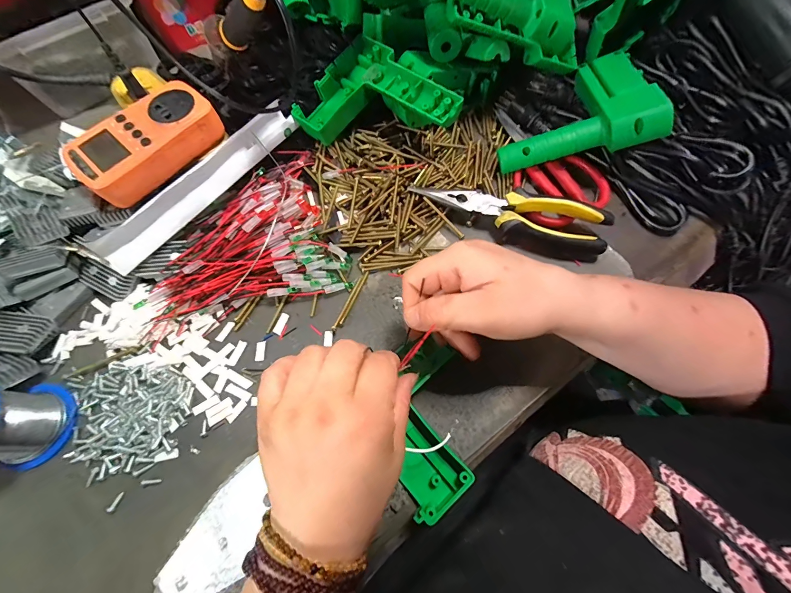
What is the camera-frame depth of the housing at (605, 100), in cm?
34.4
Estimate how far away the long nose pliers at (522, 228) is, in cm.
32.9
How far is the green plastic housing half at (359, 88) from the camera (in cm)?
34.7
